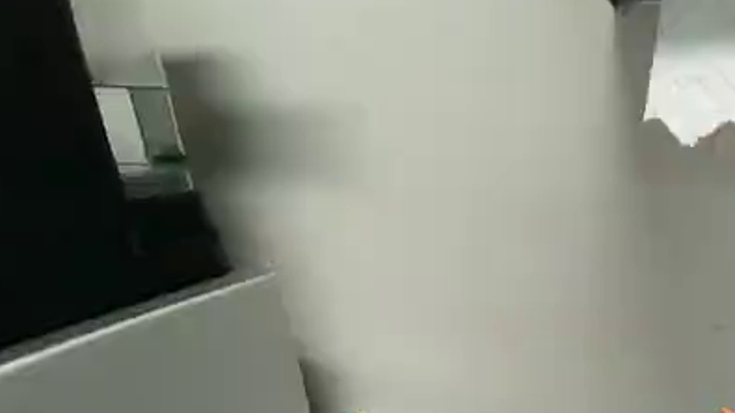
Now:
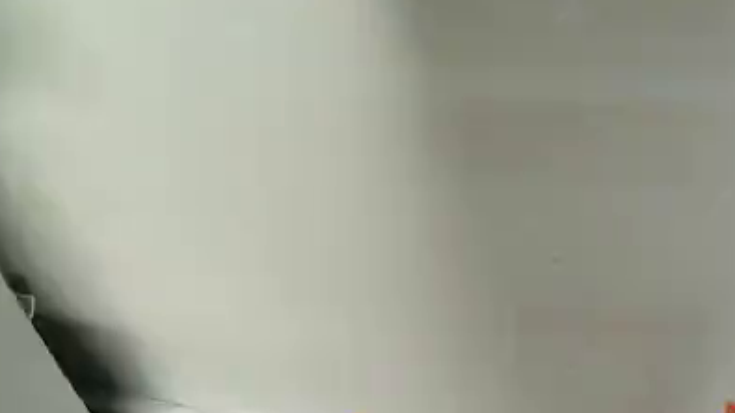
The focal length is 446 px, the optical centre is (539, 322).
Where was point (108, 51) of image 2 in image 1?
[393, 172]
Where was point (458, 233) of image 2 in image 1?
[641, 308]
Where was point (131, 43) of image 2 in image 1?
[413, 168]
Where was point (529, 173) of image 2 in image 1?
[707, 268]
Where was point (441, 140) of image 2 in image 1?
[640, 242]
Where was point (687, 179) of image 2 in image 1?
out of view
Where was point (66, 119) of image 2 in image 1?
[341, 214]
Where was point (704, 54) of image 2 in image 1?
out of view
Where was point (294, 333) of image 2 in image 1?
[482, 380]
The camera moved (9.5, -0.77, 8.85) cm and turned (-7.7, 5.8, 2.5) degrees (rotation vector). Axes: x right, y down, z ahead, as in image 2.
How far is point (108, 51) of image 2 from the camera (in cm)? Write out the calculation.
Same point in image 1: (393, 172)
Lens distortion: too large to triangulate
Depth ~ 27.0 cm
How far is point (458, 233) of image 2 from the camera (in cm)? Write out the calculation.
Same point in image 1: (641, 308)
Lens distortion: small
Corrected for the turn = (641, 308) rotated by (7.7, -5.8, -2.5) degrees = (593, 245)
Parallax in x = 593 - 458 = 135 px
Pixels from centre = 593 - 539 = 54 px
Depth = (focal length * move right - pixels from centre * move ahead) / parallax = (446 * 9.5 - 54 * 8.85) / 135 = (4237 - 477.9) / 135 = 3759.1 / 135 = 27.8 cm
